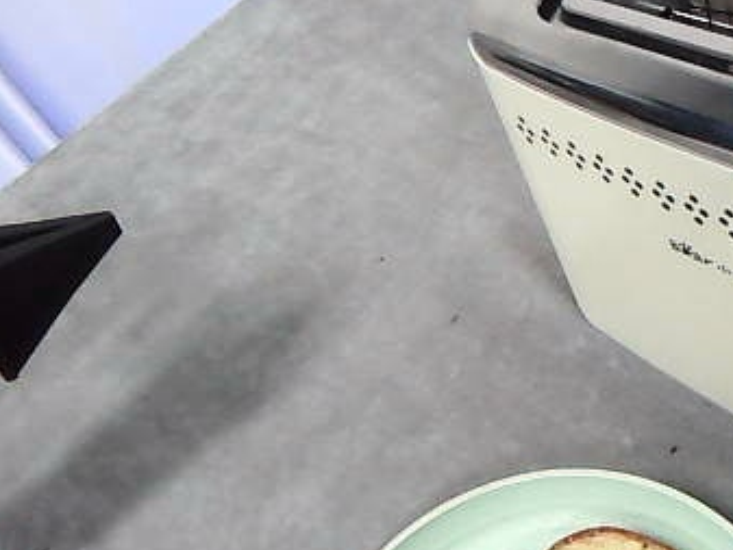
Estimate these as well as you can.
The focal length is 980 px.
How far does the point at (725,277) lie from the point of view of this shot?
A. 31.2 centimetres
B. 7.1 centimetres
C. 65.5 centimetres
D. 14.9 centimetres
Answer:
A
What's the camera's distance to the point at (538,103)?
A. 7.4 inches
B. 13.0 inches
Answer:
B
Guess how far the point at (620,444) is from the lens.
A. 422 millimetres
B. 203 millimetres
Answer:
A
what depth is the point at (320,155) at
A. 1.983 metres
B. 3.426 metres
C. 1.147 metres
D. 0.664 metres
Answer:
D
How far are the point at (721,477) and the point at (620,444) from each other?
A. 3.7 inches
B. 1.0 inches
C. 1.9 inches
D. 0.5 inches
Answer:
C
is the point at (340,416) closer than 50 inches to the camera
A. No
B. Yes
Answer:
B
